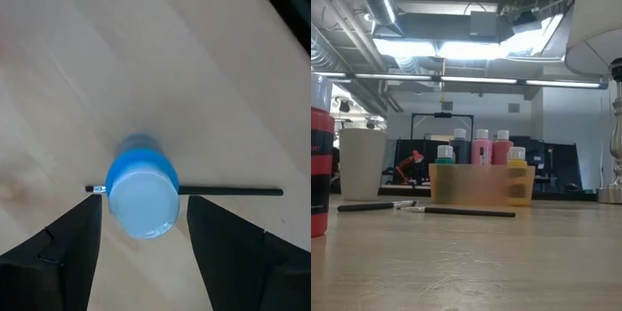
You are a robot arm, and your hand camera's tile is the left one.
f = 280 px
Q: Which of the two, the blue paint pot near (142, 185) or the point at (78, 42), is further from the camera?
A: Looks like the point at (78, 42).
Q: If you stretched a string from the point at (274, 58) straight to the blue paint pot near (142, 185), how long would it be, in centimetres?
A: 14.8 centimetres
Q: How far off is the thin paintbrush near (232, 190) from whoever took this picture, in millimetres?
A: Depth: 210 millimetres.
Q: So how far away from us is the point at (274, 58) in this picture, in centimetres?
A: Roughly 19.9 centimetres.
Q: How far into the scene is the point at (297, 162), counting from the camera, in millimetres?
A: Looks like 212 millimetres.
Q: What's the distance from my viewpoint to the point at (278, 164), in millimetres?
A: 212 millimetres from the camera.
